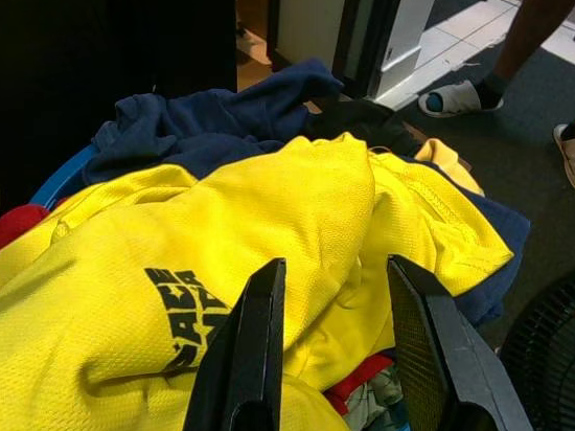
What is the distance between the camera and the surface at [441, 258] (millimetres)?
Somewhere near 248 mm.
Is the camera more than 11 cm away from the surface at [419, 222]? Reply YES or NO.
YES
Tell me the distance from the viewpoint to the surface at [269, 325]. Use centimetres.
The camera is 8.2 cm from the surface at [269, 325].
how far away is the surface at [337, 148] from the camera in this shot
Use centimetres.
About 24.2 cm.
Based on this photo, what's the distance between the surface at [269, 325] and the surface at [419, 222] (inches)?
Around 7.5 in.
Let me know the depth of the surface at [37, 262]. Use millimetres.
It's roughly 162 mm from the lens.
